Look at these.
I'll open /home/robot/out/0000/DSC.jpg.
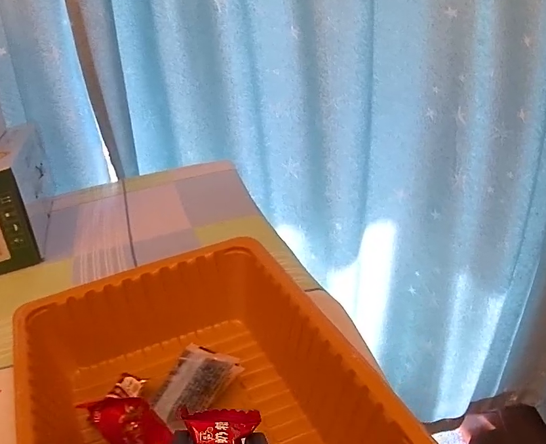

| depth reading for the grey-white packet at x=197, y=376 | 337 mm |
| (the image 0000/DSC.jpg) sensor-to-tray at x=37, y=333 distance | 352 mm |
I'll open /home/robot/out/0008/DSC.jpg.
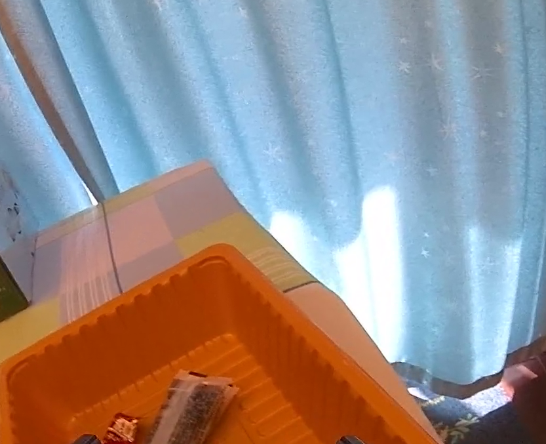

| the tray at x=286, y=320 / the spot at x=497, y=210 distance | 673 mm |
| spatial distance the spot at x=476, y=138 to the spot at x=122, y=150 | 584 mm |
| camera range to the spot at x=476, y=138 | 775 mm |
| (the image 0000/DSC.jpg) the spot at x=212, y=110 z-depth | 804 mm |
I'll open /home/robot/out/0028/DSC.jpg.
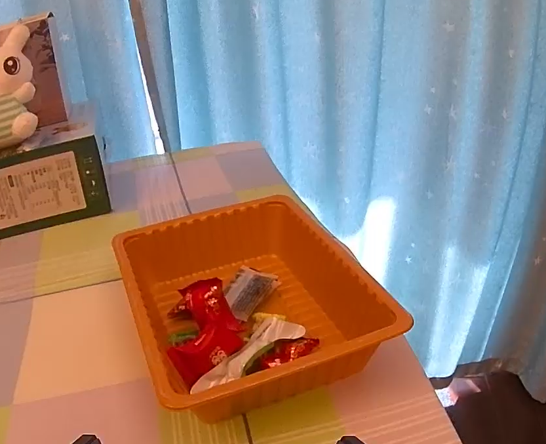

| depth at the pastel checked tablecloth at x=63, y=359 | 449 mm |
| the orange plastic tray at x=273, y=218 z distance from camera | 588 mm |
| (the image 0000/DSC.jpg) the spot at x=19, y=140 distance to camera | 603 mm |
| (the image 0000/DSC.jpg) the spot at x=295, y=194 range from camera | 871 mm |
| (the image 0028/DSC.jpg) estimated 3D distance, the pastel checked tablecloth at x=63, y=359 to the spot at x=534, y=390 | 1328 mm |
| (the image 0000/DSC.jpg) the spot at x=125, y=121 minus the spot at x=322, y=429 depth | 463 mm |
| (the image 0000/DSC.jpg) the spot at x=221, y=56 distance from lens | 748 mm |
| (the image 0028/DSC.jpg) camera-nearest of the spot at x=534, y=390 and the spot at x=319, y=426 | The spot at x=319, y=426 |
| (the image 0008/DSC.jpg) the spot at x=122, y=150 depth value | 785 mm |
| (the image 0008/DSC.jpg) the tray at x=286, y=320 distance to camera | 299 mm |
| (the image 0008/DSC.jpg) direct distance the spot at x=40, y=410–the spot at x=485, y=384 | 1043 mm |
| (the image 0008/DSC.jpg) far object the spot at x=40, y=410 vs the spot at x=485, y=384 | The spot at x=485, y=384 |
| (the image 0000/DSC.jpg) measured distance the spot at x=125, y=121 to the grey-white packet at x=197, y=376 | 547 mm |
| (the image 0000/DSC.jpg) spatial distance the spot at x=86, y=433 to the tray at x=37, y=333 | 92 mm |
